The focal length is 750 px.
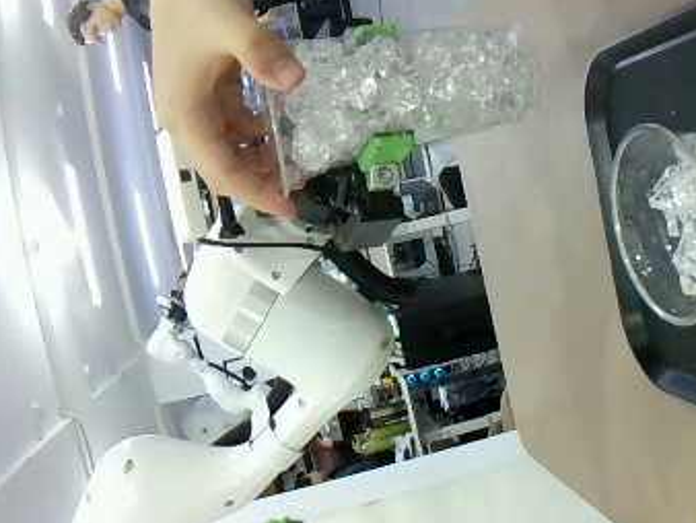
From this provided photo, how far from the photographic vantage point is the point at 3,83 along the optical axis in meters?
3.973

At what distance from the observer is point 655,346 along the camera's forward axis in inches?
24.23

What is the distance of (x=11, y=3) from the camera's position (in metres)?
4.108

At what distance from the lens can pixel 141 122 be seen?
5554 millimetres

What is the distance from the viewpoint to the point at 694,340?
1.841 ft

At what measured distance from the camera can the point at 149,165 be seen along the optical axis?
556.6 centimetres

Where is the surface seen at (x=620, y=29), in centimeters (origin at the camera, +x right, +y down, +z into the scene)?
(22.1, -19.5, 57.2)

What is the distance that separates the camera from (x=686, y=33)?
0.454 metres

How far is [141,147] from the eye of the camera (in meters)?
5.554

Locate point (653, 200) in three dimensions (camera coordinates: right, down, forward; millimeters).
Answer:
(143, -30, 333)

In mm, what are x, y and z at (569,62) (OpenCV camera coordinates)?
(212, -196, 693)

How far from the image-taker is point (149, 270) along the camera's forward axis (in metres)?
5.592
